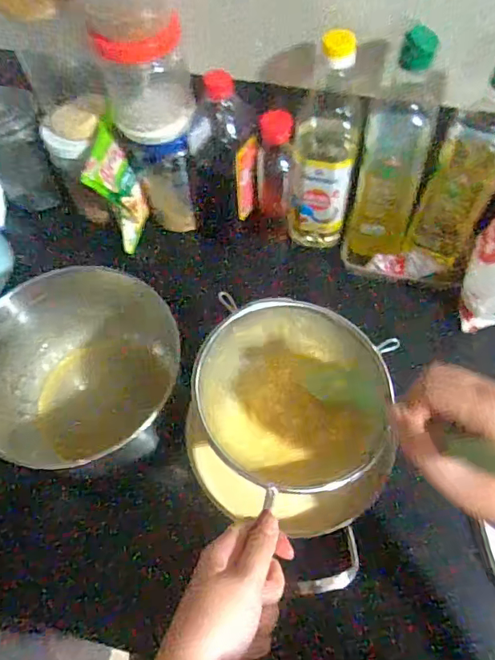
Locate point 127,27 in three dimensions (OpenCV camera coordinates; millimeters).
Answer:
(-120, -303, 503)

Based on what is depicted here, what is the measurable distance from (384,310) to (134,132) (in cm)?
39.2

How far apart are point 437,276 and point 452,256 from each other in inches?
1.23

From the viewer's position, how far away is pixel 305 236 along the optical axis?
724mm

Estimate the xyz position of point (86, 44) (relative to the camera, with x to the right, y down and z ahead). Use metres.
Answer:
(-0.170, -0.301, 0.530)

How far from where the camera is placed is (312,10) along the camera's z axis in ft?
1.87

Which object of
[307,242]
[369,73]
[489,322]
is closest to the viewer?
[369,73]

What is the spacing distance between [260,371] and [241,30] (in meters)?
0.42

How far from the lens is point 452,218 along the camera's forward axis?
0.62 metres

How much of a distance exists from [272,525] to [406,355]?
0.38m

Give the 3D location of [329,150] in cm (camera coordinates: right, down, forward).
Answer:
(10.1, -22.1, 61.9)

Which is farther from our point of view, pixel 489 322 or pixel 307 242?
pixel 307 242

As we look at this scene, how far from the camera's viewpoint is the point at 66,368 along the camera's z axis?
0.66 m

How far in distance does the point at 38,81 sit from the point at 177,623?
58.5cm

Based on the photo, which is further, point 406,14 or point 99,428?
point 99,428

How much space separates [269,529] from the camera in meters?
0.37

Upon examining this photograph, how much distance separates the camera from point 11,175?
728mm

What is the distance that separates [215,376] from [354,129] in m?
0.34

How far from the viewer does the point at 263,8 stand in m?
0.59

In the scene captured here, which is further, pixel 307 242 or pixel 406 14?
pixel 307 242

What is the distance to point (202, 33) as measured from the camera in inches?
23.91

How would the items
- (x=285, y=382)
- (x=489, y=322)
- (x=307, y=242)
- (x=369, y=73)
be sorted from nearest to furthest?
1. (x=285, y=382)
2. (x=369, y=73)
3. (x=489, y=322)
4. (x=307, y=242)

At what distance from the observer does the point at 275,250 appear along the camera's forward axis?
2.433 ft
